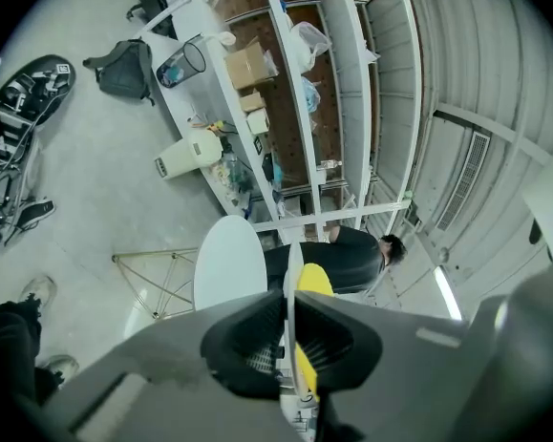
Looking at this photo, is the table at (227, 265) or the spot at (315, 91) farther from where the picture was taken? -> spot at (315, 91)
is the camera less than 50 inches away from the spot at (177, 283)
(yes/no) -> yes
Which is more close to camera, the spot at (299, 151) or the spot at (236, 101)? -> spot at (236, 101)
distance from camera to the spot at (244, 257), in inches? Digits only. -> 22.5
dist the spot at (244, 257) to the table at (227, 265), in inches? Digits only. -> 4.7
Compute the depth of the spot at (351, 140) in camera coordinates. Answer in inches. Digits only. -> 42.2
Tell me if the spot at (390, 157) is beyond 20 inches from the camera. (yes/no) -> yes
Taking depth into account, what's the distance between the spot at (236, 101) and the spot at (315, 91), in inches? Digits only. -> 19.3
